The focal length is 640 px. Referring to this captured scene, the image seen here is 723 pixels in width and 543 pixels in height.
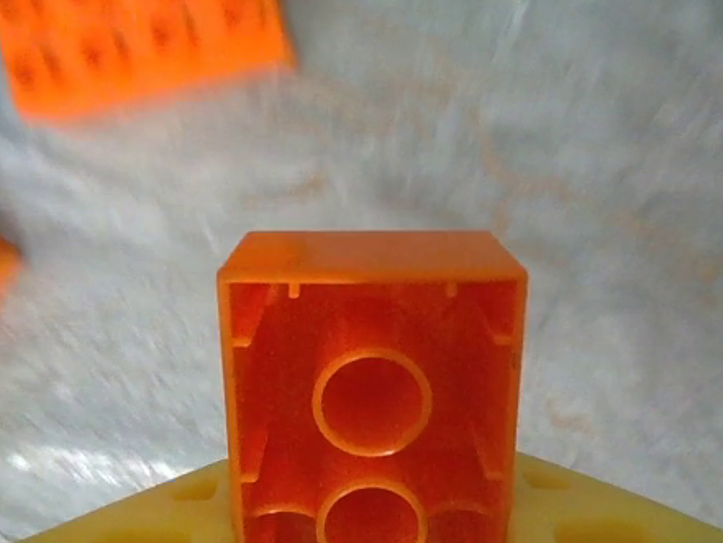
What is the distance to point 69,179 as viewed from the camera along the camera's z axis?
0.531ft

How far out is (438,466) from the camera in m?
0.08

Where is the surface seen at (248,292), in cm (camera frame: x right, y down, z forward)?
(-1.2, 0.2, 6.9)

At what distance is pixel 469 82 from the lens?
15.4 centimetres

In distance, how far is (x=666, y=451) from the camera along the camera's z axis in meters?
0.16

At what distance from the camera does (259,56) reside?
14.2 centimetres

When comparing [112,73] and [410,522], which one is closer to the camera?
[410,522]

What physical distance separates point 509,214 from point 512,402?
0.10 meters

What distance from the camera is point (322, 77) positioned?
15.6 cm

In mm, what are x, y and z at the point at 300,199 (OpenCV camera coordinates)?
(-15, -18, 159)

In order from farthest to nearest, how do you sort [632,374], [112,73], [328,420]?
[632,374], [112,73], [328,420]

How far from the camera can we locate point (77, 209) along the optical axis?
163mm

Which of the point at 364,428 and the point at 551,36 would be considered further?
the point at 551,36

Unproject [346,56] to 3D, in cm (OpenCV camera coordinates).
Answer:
(-0.4, -5.3, 15.5)

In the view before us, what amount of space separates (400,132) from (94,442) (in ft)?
0.37

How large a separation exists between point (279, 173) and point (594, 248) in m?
0.08

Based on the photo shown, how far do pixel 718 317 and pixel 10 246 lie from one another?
0.585 feet

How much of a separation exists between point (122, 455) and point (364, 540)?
0.11 meters

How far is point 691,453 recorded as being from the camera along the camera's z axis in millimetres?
160

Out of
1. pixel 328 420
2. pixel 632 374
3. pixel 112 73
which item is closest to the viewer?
pixel 328 420

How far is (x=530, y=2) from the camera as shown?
0.495 ft

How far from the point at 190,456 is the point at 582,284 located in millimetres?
109

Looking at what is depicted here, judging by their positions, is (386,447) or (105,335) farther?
(105,335)
